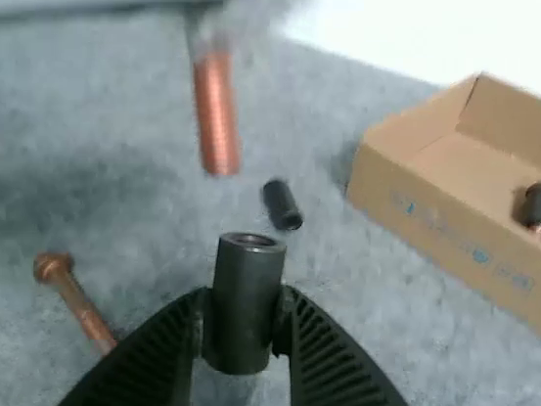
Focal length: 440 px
Say which is more distant from the camera: the loose bolt @ [71, 295] or the loose sleeve @ [282, 204]. Tell me briefly.
Farther: the loose sleeve
closer one? the point at [382, 136] / the dark sleeve @ [246, 295]
Answer in a sentence.
The dark sleeve @ [246, 295] sits closer.
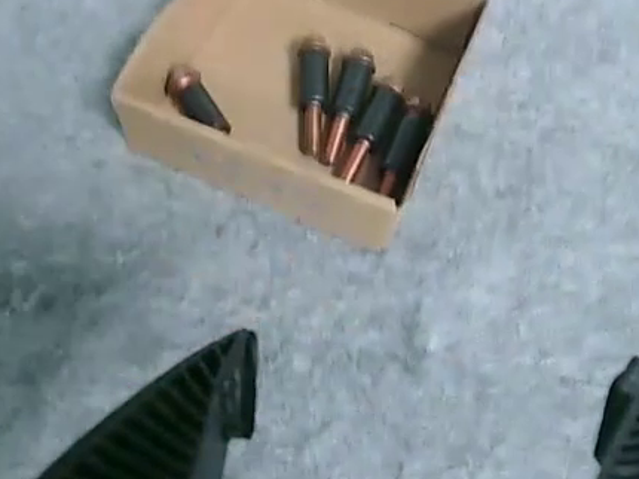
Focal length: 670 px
Say which is more distant from the camera: the point at [538, 426] or the point at [433, 15]. Tell me briefly.
Farther: the point at [433, 15]
